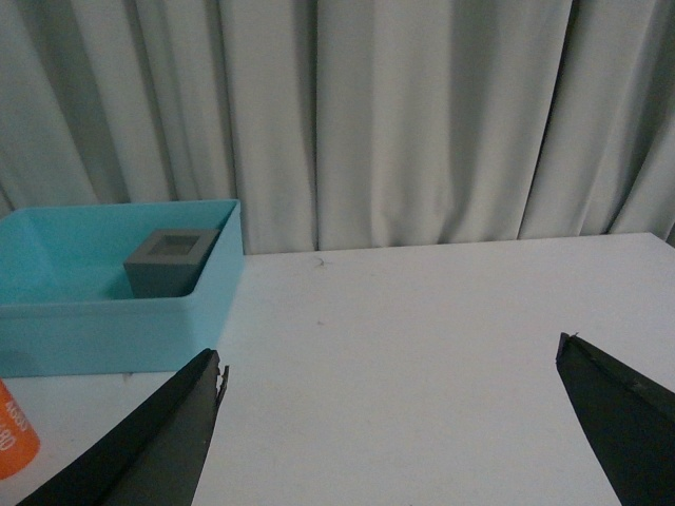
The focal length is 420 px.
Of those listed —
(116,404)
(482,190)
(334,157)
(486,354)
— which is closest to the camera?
(116,404)

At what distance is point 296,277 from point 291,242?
2.95 inches

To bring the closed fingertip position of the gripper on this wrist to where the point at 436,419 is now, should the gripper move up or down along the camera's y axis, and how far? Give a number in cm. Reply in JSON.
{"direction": "down", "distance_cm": 12.9}

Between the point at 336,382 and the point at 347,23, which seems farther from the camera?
the point at 347,23

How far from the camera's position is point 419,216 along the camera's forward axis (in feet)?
2.088

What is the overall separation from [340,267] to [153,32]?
37.6cm

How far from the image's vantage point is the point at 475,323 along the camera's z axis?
0.508m

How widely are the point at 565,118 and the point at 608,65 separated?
72 mm

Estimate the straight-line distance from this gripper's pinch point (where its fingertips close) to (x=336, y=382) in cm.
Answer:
35.3

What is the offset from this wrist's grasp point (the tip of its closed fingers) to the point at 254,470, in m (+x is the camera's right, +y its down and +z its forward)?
(-0.079, 0.158, 0.254)

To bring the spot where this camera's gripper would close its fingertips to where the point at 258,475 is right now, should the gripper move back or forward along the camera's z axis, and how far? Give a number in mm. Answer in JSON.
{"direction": "forward", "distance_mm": 249}

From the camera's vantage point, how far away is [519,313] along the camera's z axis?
521 millimetres

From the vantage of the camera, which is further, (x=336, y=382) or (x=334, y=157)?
(x=334, y=157)

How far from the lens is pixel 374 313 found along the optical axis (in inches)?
20.83

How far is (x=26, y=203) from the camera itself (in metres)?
0.591

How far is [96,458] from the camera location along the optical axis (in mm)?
67

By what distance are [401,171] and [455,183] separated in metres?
0.087

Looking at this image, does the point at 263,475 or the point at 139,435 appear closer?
the point at 139,435

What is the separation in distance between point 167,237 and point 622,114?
24.84 inches

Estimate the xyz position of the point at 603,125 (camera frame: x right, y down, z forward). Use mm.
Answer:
(356, -177, 557)

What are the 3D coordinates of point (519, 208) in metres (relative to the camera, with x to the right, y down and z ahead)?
(0.272, -0.075, 0.628)

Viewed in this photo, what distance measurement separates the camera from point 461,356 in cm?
46.1

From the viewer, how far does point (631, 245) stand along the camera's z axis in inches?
25.50

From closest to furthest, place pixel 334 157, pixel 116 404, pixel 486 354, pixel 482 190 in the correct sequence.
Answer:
pixel 116 404, pixel 486 354, pixel 334 157, pixel 482 190

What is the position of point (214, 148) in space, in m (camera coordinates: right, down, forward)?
(-0.163, -0.145, 0.552)

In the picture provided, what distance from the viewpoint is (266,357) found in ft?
1.538

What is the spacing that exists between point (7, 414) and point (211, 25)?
43.8 centimetres
